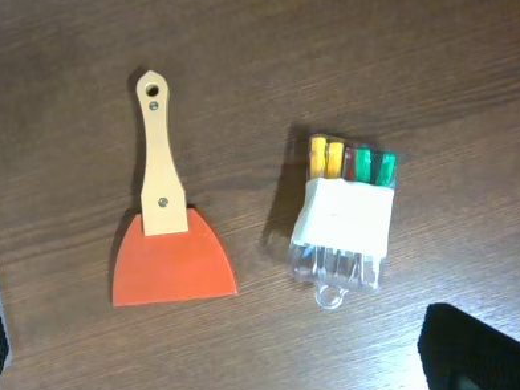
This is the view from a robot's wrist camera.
Input: Compared with panning left, does panning the camera right carry less or more chance of the orange scraper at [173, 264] blocking the middle of the view?
Output: Less
Input: In a horizontally flipped print of this photo, which half, left or right, should you tell a friend to check for the orange scraper?
Output: Right
Input: If the photo were mistakenly rotated 180 degrees and then flipped left-to-right, which side of centre would the wooden handle be on, right or left?
Output: Left
